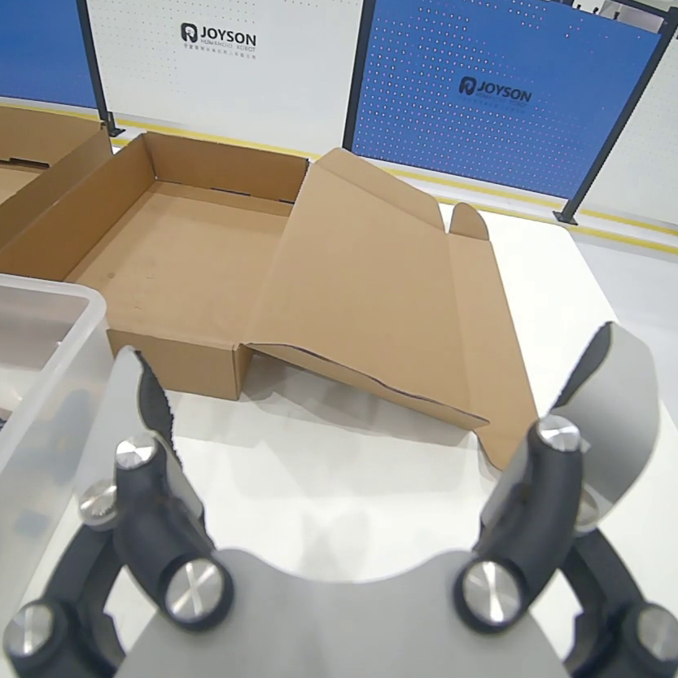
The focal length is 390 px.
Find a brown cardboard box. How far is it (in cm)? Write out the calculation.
Position in the image: (354, 284)
Edge pixels: (38, 217), (514, 330)
Size in pixels = sqrt((514 - 38)^2 + (330 - 217)^2) = 489 px
Physical size ≈ 48.2 cm
Distance from the camera = focal length * physical size / size in pixels = 390 * 48.2 / 489 = 38.4 cm
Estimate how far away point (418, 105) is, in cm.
217.1
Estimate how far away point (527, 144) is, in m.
2.246
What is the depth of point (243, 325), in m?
0.371
